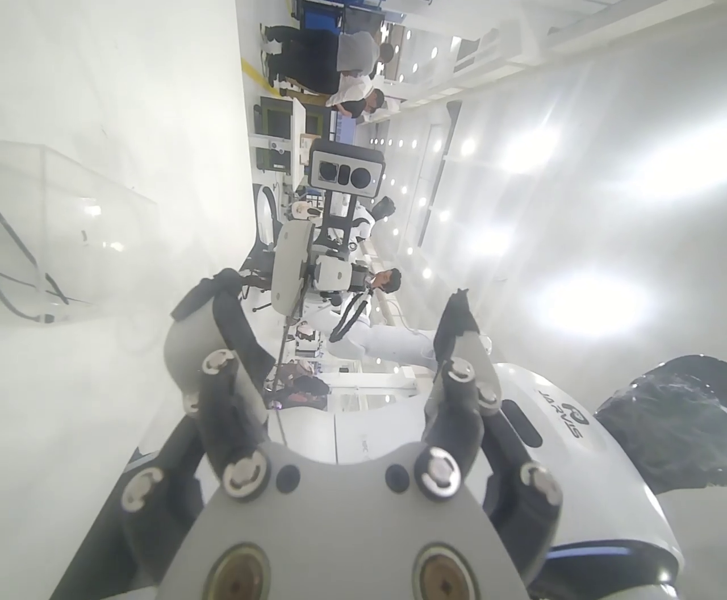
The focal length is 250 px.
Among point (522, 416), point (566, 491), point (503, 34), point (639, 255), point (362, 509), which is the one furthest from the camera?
point (503, 34)

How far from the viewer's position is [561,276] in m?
3.624

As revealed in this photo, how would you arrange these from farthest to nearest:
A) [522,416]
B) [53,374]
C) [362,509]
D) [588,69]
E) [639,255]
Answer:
[588,69] > [639,255] > [522,416] > [53,374] > [362,509]

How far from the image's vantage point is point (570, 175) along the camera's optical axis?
3581mm

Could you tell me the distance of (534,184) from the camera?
3.960 m

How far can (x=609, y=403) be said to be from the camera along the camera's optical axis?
18.58 inches

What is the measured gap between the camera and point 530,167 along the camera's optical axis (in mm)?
4023

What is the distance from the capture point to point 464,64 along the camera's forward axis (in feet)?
15.350

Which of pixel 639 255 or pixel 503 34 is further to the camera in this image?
pixel 503 34

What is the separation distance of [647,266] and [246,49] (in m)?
4.942

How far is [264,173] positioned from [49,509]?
382.1 centimetres

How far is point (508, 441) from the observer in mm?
73

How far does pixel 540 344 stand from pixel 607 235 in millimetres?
1672

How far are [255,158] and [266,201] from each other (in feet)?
3.432

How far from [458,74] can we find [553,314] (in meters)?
4.619

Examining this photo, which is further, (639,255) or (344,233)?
(639,255)

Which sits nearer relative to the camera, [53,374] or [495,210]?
[53,374]

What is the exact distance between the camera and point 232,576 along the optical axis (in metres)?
0.044

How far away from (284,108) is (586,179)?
3.976 meters

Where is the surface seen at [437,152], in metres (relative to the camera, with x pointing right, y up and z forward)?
(1.944, 3.210, 5.608)

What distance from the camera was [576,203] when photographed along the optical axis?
11.498ft

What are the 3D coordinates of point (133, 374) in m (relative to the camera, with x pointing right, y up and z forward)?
(-0.219, -0.077, 0.257)

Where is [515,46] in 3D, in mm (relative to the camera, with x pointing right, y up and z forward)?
(2562, 3862, 3904)
